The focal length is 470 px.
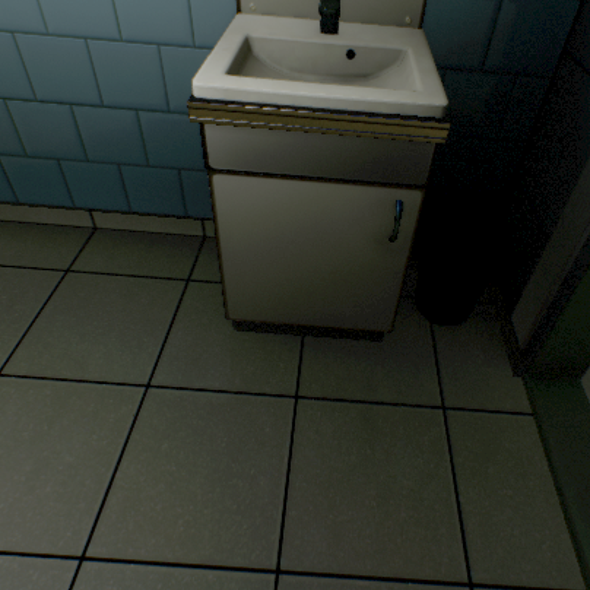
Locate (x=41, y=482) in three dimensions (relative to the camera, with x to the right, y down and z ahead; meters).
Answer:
(-0.71, 0.52, 1.45)

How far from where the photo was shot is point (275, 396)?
5.36 feet

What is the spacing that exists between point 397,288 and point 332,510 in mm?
680

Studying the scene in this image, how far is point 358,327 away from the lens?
66.3 inches

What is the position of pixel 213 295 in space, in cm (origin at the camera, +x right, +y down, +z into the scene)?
(-32, -1, 194)

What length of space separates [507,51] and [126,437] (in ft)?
5.77

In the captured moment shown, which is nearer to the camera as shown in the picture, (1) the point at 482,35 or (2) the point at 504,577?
(2) the point at 504,577

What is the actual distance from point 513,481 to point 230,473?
2.80ft

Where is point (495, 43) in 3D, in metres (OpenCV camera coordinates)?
(0.67, -0.85, 1.44)

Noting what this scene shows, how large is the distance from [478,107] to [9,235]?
2.06 m

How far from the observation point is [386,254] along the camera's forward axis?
1.42 metres

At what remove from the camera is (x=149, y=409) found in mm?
1601

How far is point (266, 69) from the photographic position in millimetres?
1324

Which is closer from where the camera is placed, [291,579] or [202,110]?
[202,110]

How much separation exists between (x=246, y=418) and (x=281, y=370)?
0.21 metres

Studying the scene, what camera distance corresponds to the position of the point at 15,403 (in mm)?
1617

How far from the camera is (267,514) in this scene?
1385 mm

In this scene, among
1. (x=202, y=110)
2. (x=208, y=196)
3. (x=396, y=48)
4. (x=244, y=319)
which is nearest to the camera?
(x=202, y=110)

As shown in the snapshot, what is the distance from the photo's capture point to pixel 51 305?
1.90 metres

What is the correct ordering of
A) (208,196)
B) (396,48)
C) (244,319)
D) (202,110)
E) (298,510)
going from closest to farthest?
1. (202,110)
2. (396,48)
3. (298,510)
4. (244,319)
5. (208,196)

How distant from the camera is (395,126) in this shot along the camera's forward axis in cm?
103

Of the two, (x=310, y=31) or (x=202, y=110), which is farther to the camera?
(x=310, y=31)

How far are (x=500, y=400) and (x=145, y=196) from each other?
1647 mm
